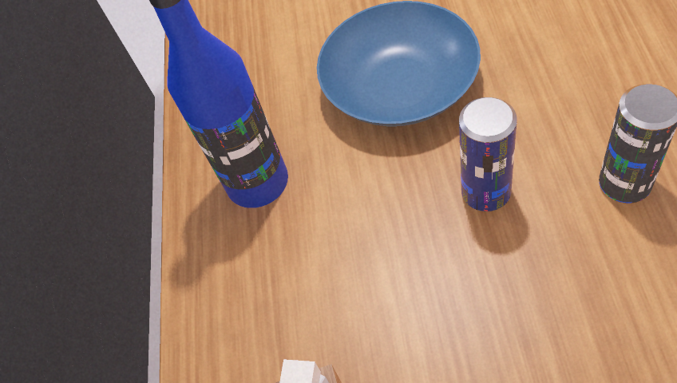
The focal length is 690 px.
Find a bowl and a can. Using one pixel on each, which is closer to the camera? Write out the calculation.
Bowl: pixel (398, 63), depth ≈ 86.9 cm
Can: pixel (487, 152), depth ≈ 64.5 cm
Comparison: 64.5 < 86.9
Closer: can
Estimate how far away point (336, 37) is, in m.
0.860
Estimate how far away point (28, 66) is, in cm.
112.7
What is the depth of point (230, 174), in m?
0.736
